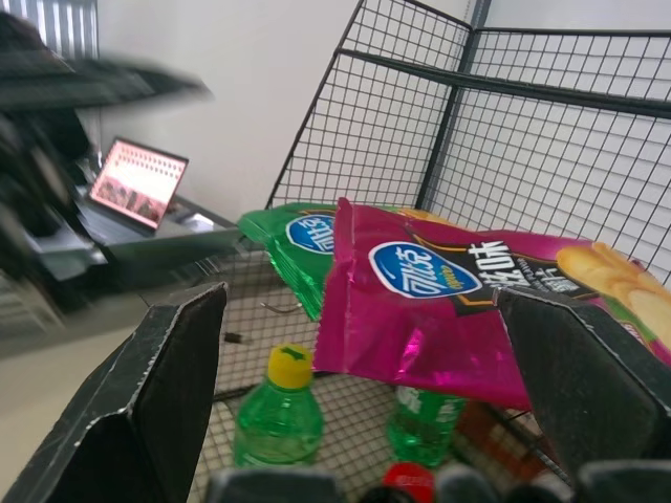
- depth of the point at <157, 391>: 6.3 cm
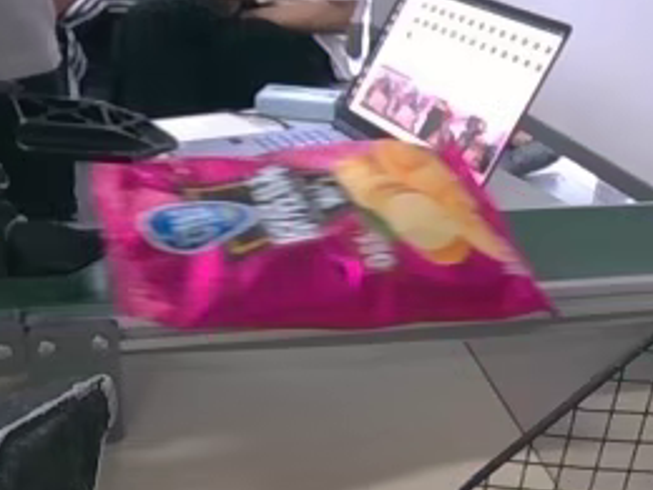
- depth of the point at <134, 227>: 44.1 cm
